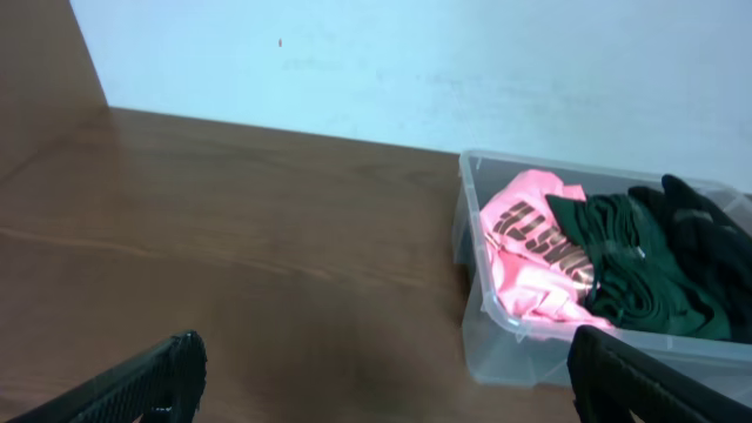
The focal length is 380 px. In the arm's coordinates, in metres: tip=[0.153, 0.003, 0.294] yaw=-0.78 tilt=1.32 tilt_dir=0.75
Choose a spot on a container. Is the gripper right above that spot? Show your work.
Container: at (515, 348)
Where the gripper would land: below the picture
Error right in the picture ≈ 0.154 m
Error up in the picture ≈ 0.133 m
Picture right, in the arm's axes = (cos(yaw), sin(yaw)) = (cos(-0.78), sin(-0.78)) = (0.711, -0.703)
Picture up, in the arm's axes = (-sin(yaw), cos(yaw)) = (0.703, 0.711)
Move = error right × picture right + error up × picture up = 0.154 × (0.711, -0.703) + 0.133 × (0.703, 0.711) = (0.203, -0.014) m
New position = tip + move = (0.153, 0.003) + (0.203, -0.014) = (0.356, -0.011) m
Distance to move = √(0.203² + (-0.014)²) = 0.203 m
Lined up (within 0.02 m)? 0.203 ≥ 0.02, so no
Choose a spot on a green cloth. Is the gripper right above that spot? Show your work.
Green cloth: at (646, 297)
Where the gripper would land: below the picture
Error right in the picture ≈ 0.261 m
Error up in the picture ≈ 0.156 m
Picture right, in the arm's axes = (cos(yaw), sin(yaw)) = (cos(-0.78), sin(-0.78)) = (0.711, -0.703)
Picture up, in the arm's axes = (-sin(yaw), cos(yaw)) = (0.703, 0.711)
Move = error right × picture right + error up × picture up = 0.261 × (0.711, -0.703) + 0.156 × (0.703, 0.711) = (0.295, -0.073) m
New position = tip + move = (0.153, 0.003) + (0.295, -0.073) = (0.448, -0.070) m
Distance to move = √(0.295² + (-0.073)²) = 0.304 m
Lined up (within 0.02 m)? 0.304 ≥ 0.02, so no
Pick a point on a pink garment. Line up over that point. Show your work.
Pink garment: at (542, 268)
Where the gripper would land: below the picture
Error right in the picture ≈ 0.180 m
Error up in the picture ≈ 0.191 m
Picture right, in the arm's axes = (cos(yaw), sin(yaw)) = (cos(-0.78), sin(-0.78)) = (0.711, -0.703)
Picture up, in the arm's axes = (-sin(yaw), cos(yaw)) = (0.703, 0.711)
Move = error right × picture right + error up × picture up = 0.180 × (0.711, -0.703) + 0.191 × (0.703, 0.711) = (0.262, 0.009) m
New position = tip + move = (0.153, 0.003) + (0.262, 0.009) = (0.415, 0.012) m
Distance to move = √(0.262² + 0.009²) = 0.262 m
Lined up before moving (within 0.02 m)? 0.262 ≥ 0.02, so no
